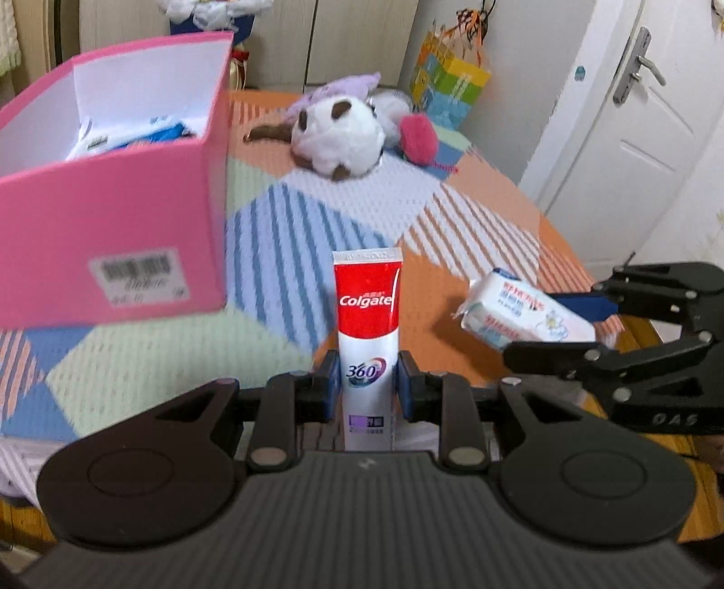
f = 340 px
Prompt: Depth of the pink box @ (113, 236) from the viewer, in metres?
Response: 0.121 metres

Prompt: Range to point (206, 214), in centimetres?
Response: 13.3 centimetres

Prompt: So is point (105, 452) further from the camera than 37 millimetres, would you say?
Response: yes

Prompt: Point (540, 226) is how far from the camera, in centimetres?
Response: 34.9 centimetres

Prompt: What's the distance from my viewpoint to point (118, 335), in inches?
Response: 6.3 inches

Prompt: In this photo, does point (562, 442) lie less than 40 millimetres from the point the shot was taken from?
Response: no

